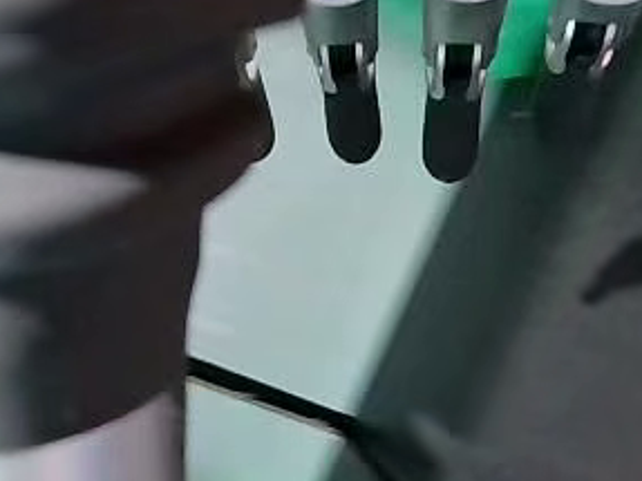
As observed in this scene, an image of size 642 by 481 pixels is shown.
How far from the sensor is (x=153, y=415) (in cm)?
7.3

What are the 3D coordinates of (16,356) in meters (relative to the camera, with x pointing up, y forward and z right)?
(-0.010, 0.062, -0.026)

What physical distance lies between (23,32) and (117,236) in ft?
0.056

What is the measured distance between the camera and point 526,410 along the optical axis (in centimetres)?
27.6

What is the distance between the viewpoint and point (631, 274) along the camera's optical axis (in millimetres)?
258

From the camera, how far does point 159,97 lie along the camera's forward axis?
5.7 centimetres

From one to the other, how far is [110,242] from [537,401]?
24.7 centimetres

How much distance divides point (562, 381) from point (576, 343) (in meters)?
0.016

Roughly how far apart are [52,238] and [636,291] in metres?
0.241

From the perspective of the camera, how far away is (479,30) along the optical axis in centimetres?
15.9

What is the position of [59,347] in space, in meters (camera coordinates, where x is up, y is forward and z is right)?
(-0.010, 0.062, -0.023)

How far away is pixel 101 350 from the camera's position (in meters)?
0.065

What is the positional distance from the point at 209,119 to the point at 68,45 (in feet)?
0.048

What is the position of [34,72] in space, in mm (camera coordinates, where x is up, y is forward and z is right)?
(11, 49, -19)

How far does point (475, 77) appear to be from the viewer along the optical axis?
6.72 inches

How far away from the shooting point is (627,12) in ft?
0.471

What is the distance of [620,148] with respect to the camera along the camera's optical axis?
285 millimetres

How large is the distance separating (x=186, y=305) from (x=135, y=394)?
1.0cm
